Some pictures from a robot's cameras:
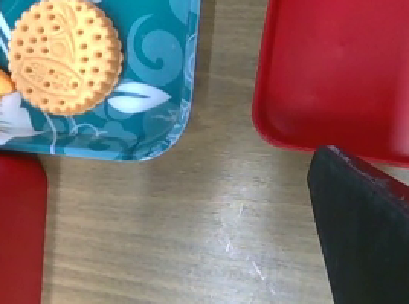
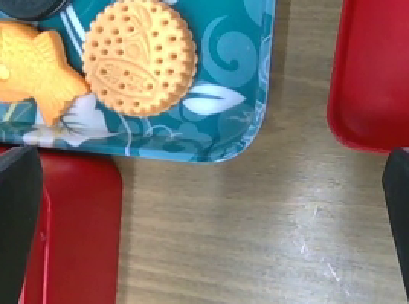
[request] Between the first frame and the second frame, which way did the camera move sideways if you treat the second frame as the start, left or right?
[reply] right
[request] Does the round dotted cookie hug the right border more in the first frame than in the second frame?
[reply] no
